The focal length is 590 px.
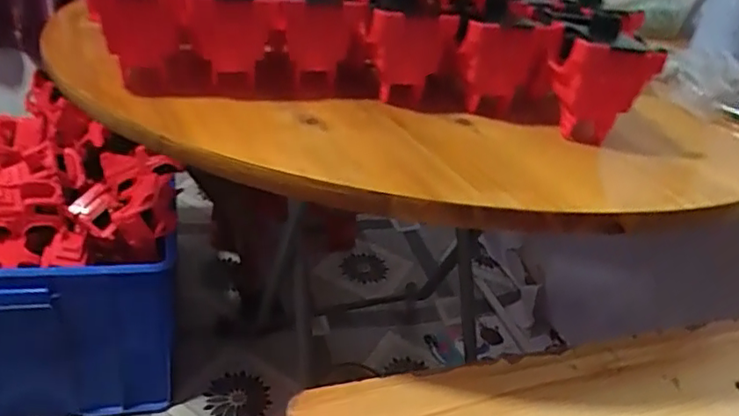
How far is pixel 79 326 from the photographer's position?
974 mm

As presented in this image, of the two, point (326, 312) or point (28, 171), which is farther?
point (326, 312)

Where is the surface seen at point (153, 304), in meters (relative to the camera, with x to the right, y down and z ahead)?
(-0.370, 0.166, 0.994)

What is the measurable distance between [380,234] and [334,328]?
16.49 inches

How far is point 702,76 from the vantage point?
2.262ft

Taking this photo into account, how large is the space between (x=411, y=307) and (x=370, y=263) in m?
0.264

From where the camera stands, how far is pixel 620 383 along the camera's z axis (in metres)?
0.538

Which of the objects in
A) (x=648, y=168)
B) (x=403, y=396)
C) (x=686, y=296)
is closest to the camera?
(x=403, y=396)

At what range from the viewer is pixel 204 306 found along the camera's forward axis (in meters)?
1.222

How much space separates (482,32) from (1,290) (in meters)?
0.785

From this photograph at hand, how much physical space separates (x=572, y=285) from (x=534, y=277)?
0.603 feet

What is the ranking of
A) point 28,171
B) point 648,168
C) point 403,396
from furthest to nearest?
1. point 28,171
2. point 648,168
3. point 403,396

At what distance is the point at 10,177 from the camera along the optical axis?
1.015 metres

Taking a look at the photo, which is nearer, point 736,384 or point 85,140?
point 736,384

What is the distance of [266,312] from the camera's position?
1245 millimetres

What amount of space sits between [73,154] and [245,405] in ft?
1.919

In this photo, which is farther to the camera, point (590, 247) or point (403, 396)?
point (590, 247)

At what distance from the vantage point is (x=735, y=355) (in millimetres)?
591

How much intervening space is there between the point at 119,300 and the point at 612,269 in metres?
0.944

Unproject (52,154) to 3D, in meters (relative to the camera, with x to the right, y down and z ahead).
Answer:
(-0.571, -0.097, 1.046)

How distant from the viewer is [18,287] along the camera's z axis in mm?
871

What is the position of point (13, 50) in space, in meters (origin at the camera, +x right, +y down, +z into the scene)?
(-0.880, -0.390, 1.438)

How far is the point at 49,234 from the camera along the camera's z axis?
1.003 metres
